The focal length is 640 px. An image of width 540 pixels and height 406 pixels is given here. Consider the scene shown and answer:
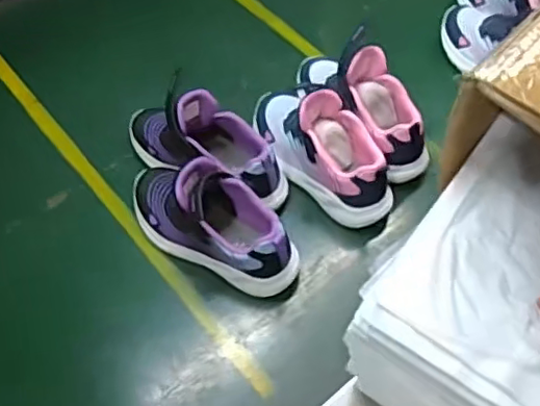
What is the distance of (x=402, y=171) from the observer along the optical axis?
73.7 centimetres

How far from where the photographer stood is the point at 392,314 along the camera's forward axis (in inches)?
19.51

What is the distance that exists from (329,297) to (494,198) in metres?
0.220

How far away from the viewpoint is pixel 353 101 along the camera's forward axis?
0.719m

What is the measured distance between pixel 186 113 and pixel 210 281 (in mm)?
183

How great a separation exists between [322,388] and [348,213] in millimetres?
187

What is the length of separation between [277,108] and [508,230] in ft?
1.115

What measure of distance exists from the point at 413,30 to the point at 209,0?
38.2 centimetres

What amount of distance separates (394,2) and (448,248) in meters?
0.546

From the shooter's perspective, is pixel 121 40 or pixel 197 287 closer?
pixel 197 287

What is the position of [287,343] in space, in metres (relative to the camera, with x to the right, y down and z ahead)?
(0.018, 0.142, 0.652)

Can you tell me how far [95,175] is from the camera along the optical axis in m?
0.765

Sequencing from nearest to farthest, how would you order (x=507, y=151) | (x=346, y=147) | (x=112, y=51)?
(x=507, y=151) < (x=346, y=147) < (x=112, y=51)

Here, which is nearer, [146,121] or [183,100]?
[183,100]

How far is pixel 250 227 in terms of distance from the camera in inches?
27.04

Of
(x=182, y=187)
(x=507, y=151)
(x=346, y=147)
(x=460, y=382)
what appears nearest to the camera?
(x=460, y=382)

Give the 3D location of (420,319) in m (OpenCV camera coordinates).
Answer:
(0.114, 0.088, 0.487)

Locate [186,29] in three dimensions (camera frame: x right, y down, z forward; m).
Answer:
(-0.148, -0.308, 1.131)

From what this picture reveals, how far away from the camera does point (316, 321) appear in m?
0.672

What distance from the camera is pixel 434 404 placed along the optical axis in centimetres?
50.3

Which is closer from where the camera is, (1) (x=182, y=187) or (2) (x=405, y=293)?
(2) (x=405, y=293)

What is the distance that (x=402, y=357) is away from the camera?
499 mm

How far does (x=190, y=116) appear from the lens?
69.5 cm
